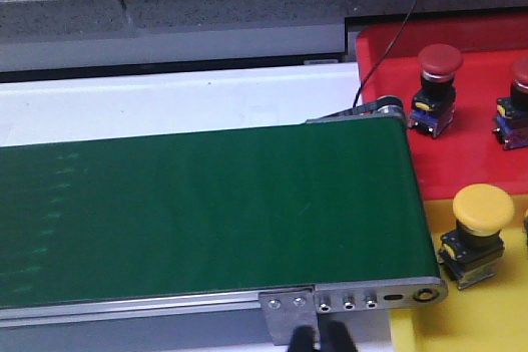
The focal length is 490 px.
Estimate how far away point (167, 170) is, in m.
0.363
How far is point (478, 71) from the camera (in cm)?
52.6
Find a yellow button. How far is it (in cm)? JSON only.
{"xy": [482, 207], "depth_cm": 31.4}
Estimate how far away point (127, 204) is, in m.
0.345
